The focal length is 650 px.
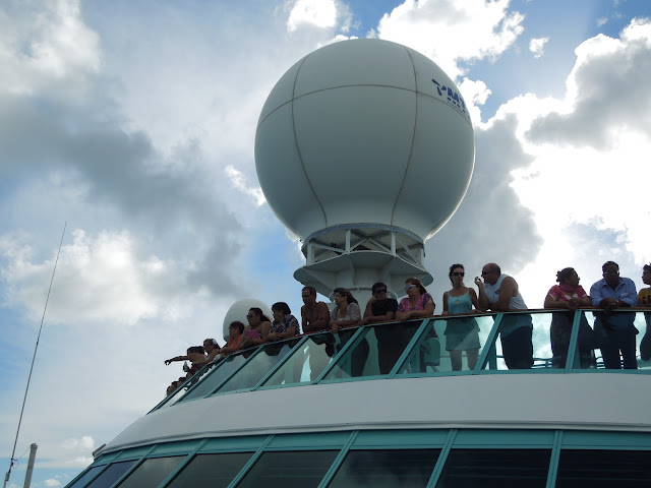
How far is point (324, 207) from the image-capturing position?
17375 millimetres

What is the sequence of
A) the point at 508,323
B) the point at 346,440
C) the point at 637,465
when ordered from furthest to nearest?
1. the point at 508,323
2. the point at 346,440
3. the point at 637,465

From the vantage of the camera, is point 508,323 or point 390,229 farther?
point 390,229

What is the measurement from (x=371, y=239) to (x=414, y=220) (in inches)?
51.0

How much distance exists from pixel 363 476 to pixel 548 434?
147 centimetres

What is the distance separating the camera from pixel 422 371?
21.7 ft

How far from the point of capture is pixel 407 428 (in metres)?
5.57

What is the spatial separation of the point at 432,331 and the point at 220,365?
3.55 m

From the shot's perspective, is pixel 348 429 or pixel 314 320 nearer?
pixel 348 429

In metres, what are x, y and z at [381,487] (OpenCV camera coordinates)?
(0.43, 1.86, 5.00)

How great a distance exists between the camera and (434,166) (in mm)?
17109

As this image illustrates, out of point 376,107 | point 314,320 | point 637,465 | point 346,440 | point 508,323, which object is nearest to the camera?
point 637,465

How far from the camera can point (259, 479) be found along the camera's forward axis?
18.2 ft

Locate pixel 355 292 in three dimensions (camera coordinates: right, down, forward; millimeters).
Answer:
(838, 1349, 18266)

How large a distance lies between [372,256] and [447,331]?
10.5m

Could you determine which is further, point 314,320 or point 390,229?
point 390,229

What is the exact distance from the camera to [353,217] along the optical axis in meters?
17.1

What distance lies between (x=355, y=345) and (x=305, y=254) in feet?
36.3

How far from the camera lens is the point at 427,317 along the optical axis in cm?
741

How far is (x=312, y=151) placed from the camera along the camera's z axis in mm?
16766

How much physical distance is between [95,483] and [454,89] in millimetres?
14610

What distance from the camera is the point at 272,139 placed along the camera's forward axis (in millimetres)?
17734

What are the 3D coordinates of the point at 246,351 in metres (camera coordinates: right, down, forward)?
(-1.10, 1.50, 9.12)
